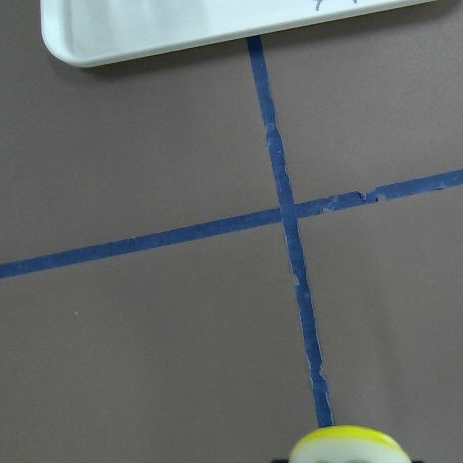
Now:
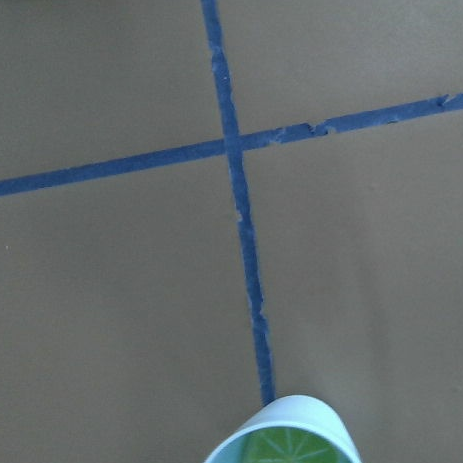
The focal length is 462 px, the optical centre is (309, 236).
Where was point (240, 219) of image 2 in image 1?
[297, 283]
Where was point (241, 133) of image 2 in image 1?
[296, 202]
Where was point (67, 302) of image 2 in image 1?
[132, 366]
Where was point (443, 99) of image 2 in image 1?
out of view
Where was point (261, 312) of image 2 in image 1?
[320, 373]
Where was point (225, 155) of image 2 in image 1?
[281, 223]
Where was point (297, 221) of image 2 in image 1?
[351, 285]
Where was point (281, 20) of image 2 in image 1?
[331, 97]
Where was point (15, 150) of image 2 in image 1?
[85, 222]
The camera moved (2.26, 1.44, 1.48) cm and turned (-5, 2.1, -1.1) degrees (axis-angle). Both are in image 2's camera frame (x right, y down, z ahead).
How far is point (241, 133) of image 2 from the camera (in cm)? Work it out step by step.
In image 1: (296, 202)
Lens distortion: small
Corrected for the turn = (296, 202) rotated by (5, -2.1, 1.1) degrees = (280, 161)
Shift in x = 280 − 241 = 39 px
Pixels from centre = 280 − 309 = -29 px
Depth = (focal length × move right − pixels from centre × move ahead) ÷ shift = (462 × 2.26 − (-29) × 1.48) ÷ 39 = (1044.12 − (-42.92)) ÷ 39 = 1087.04 ÷ 39 = 27.9 cm
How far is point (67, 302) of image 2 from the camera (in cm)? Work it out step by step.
In image 1: (132, 366)
Lens distortion: small
Corrected for the turn = (132, 366) rotated by (5, -2.1, 1.1) degrees = (114, 321)
Shift in x = 114 − 67 = 47 px
Pixels from centre = 114 − 309 = -195 px
Depth = (focal length × move right − pixels from centre × move ahead) ÷ shift = (462 × 2.26 − (-195) × 1.48) ÷ 47 = (1044.12 − (-288.6)) ÷ 47 = 1332.72 ÷ 47 = 28.4 cm
